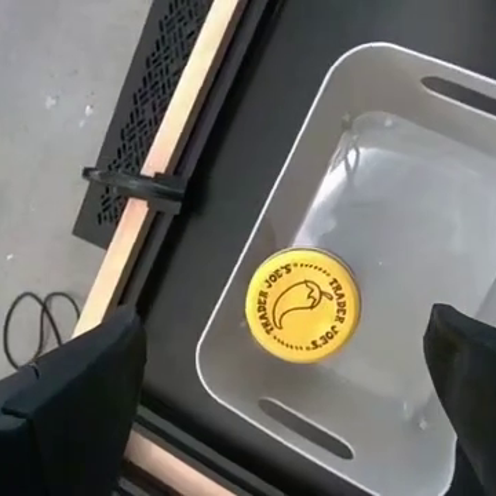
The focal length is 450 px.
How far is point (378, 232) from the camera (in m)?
0.307
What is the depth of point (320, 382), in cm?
31.0
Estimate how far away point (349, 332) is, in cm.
18.1
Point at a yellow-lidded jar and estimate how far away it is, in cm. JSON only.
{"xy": [302, 303], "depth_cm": 18.2}
